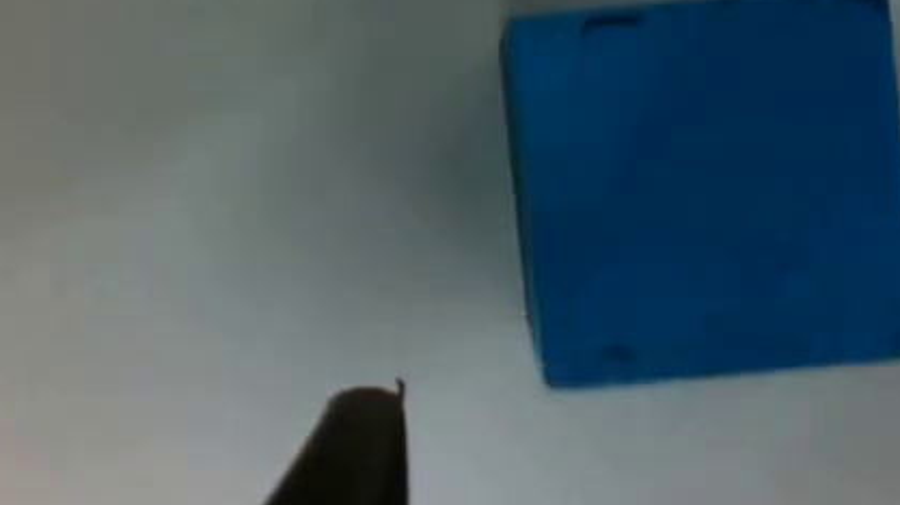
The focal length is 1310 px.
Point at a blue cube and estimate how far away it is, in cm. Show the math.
Pixel: (715, 225)
Edge pixels: (694, 1), (731, 373)
Span in the image = sqrt((731 - 694)^2 + (373 - 1)^2) = 374 px
True span: about 4.8 cm
Distance from the camera = focal length * true span / span in the image = 1310 * 4.8 / 374 = 16.8 cm
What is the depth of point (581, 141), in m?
0.17
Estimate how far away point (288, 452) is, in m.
0.22
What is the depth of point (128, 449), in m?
0.22
